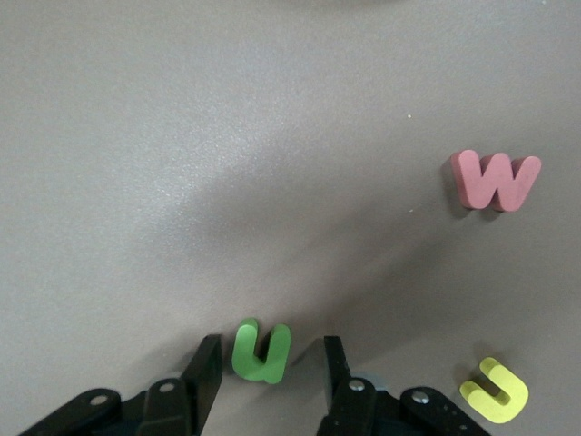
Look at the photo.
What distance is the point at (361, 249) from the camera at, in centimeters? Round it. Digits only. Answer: 15
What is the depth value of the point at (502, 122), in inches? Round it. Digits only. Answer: 6
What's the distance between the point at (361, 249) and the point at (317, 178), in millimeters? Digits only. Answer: 36
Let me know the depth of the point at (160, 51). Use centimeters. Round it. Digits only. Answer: 14
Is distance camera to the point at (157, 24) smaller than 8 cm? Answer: No
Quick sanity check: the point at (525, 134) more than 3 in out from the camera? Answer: Yes
